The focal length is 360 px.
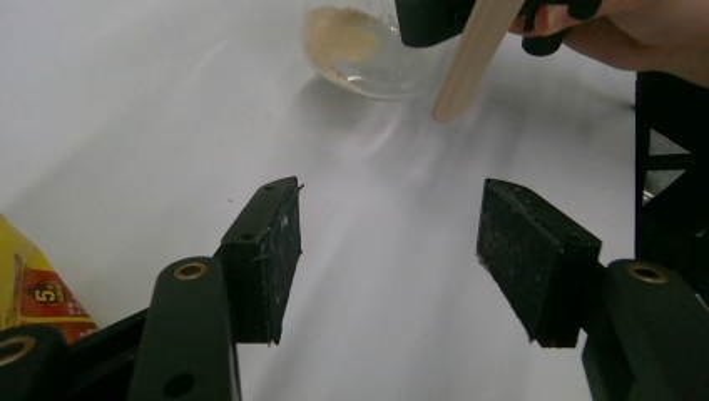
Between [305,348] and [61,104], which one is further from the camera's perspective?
[61,104]

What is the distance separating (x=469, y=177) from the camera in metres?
0.232

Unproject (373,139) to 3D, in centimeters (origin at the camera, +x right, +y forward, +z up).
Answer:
(1.2, 22.6, 3.8)

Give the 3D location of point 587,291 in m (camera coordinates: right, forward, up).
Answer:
(0.048, 0.074, -0.019)

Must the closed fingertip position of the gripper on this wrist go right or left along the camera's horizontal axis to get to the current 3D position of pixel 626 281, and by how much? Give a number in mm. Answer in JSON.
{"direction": "right", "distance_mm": 40}

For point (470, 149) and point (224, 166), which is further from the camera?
point (470, 149)

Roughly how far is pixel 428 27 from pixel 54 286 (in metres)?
0.197

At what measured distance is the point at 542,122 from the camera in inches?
10.87

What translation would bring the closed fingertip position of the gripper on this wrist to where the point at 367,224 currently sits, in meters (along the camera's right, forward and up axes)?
(-0.003, 0.085, -0.011)

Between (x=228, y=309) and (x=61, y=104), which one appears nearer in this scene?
(x=228, y=309)

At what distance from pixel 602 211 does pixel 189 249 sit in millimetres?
260

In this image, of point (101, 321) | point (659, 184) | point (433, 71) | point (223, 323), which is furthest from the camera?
point (659, 184)

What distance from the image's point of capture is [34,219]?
0.156m

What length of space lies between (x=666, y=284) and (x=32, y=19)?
29.8 cm

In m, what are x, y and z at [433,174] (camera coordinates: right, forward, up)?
(0.049, 0.225, 0.016)

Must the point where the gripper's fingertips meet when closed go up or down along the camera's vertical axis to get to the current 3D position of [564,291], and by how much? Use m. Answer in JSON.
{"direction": "down", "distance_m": 0.017}

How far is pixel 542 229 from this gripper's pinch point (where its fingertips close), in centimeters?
4.6

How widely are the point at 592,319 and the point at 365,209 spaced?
13.7cm

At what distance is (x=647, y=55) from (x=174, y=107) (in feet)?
0.926

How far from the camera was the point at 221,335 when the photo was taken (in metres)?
0.054

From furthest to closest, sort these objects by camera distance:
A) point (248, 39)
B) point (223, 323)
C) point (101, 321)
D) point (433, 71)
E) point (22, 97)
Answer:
point (433, 71), point (248, 39), point (22, 97), point (101, 321), point (223, 323)

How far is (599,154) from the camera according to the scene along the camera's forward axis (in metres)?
0.276

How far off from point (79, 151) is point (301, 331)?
13.8 centimetres

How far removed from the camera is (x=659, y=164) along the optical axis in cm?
116.9

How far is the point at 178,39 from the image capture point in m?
0.224

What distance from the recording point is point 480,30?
14.9cm

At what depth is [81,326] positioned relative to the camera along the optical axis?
0.393 ft
